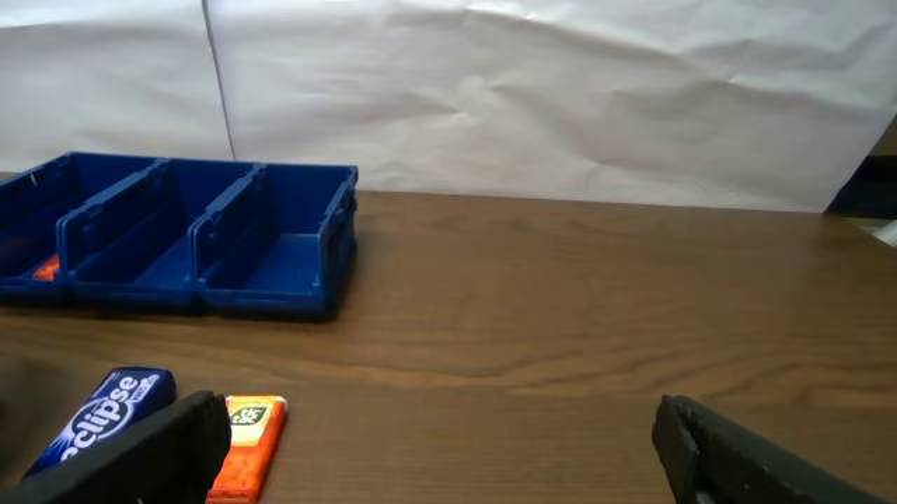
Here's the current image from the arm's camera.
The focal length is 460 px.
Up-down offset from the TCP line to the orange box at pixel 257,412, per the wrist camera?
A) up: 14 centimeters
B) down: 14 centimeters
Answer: B
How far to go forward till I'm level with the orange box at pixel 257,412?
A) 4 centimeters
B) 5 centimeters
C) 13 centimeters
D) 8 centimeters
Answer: C
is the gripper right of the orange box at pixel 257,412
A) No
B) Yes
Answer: B
